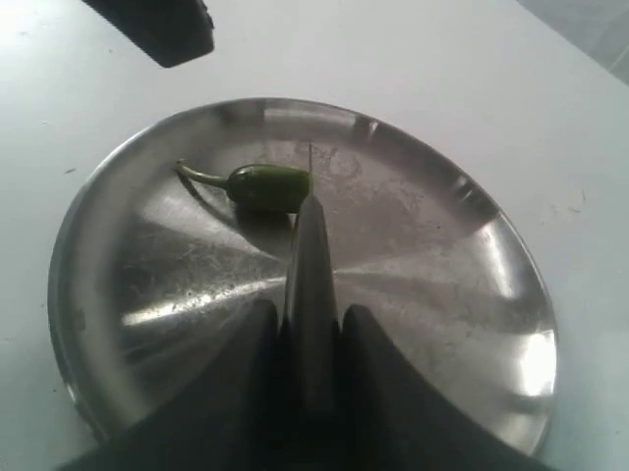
The point at 150,336 is how far from the camera? Tell me briefly.
Answer:
21.9 centimeters.
The point at 56,443 is how far from the camera? Tell me briefly.
Answer:
18.7 centimeters.
The point at 528,371 is how far from the camera? Tell me briefly.
Answer:
25.2 centimeters.
The point at 22,329 is how far from the camera? Tell me briefly.
Answer:
21.2 centimeters.
